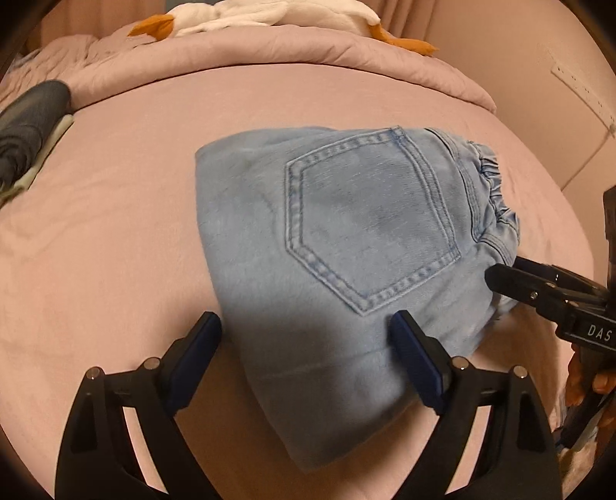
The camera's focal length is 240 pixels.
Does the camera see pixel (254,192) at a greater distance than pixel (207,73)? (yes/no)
no
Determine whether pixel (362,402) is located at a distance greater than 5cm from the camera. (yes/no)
yes
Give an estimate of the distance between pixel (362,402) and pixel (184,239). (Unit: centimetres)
13.1cm
